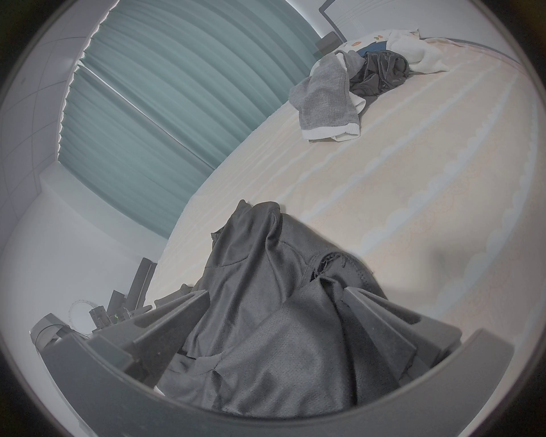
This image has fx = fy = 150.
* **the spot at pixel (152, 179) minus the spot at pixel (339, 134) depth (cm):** 125.9
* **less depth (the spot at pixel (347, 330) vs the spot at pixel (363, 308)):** spot at pixel (363, 308)
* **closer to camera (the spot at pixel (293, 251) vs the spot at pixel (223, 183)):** spot at pixel (293, 251)
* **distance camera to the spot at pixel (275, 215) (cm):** 21.0
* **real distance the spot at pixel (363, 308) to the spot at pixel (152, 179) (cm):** 216.9
